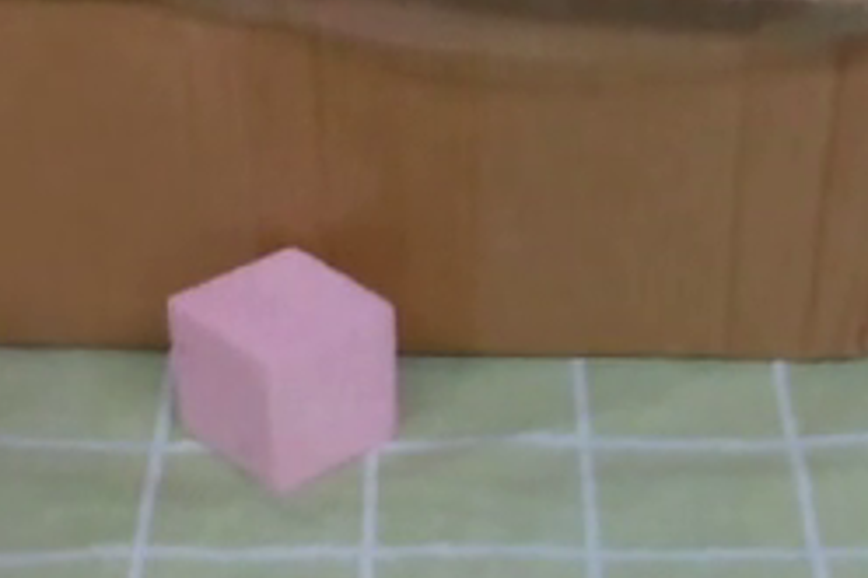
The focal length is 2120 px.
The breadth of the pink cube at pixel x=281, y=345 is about 54 millimeters.
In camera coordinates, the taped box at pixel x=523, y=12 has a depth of 449 millimeters.
